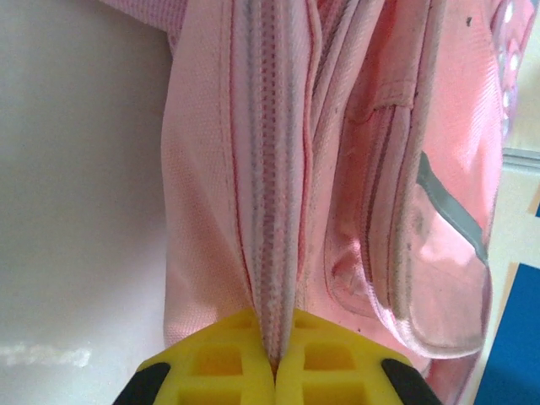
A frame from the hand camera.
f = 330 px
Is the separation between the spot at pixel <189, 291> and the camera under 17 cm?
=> yes
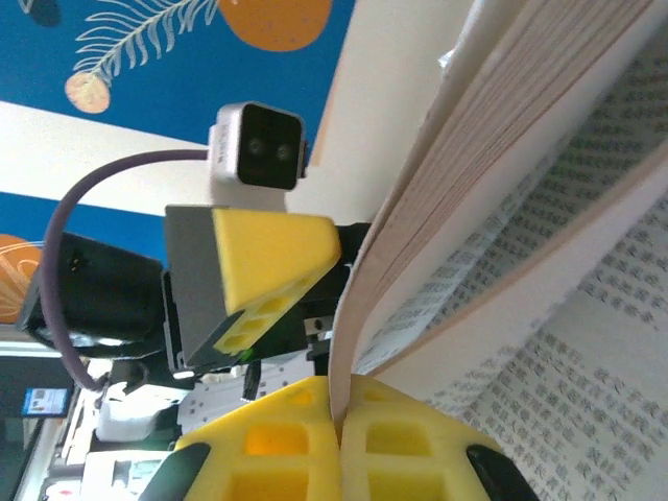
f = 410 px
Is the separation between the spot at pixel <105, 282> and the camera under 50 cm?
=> yes
